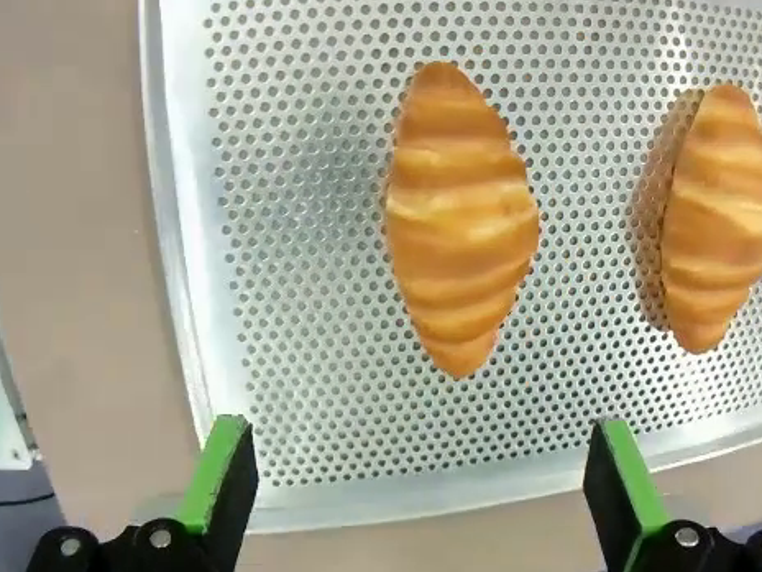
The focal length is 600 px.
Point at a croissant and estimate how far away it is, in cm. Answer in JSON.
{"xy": [462, 222], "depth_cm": 24.5}
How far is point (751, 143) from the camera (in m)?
0.265
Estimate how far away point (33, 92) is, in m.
0.244
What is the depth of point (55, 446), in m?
0.296
